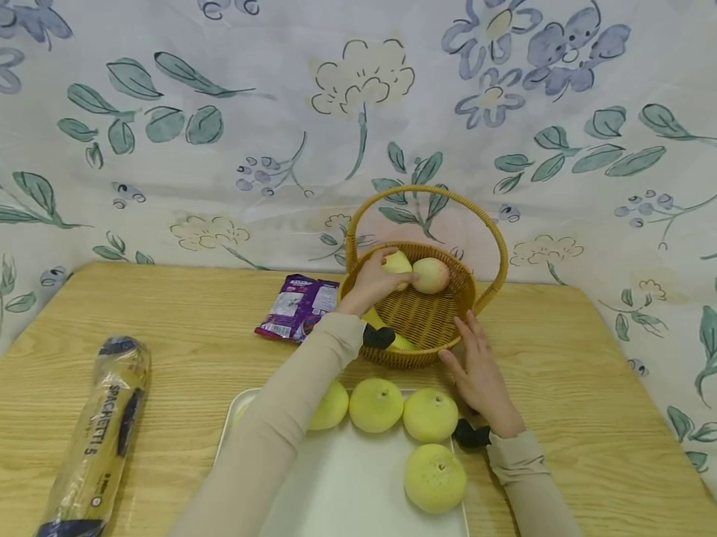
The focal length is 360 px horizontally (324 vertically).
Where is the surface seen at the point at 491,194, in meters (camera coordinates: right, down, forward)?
(0.223, -0.137, 0.584)

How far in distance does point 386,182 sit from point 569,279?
0.44m

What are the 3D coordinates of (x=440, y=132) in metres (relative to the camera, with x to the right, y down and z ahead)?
(0.118, -0.216, 0.503)

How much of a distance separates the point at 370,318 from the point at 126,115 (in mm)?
445

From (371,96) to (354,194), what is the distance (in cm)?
16.7

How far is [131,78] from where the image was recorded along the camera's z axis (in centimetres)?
44.2

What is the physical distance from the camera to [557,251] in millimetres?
655

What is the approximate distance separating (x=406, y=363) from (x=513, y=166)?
0.38 metres

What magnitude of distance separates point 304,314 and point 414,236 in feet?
0.85

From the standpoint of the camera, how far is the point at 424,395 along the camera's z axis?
1.494ft

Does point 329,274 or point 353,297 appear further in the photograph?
point 329,274

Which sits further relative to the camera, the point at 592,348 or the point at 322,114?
the point at 592,348

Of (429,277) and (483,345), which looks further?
(429,277)

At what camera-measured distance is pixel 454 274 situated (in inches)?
26.47

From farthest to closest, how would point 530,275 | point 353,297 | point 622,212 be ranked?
point 530,275 > point 622,212 > point 353,297

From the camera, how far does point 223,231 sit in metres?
0.63

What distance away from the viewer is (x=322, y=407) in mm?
437

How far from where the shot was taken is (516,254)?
0.67m

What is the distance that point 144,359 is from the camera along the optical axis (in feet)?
1.73

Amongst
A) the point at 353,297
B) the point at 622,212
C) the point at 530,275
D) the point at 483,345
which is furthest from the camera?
the point at 530,275

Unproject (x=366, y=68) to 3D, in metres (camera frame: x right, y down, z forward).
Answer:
(0.010, -0.272, 0.434)

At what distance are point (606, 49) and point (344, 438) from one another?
0.64 meters

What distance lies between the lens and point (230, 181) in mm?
549
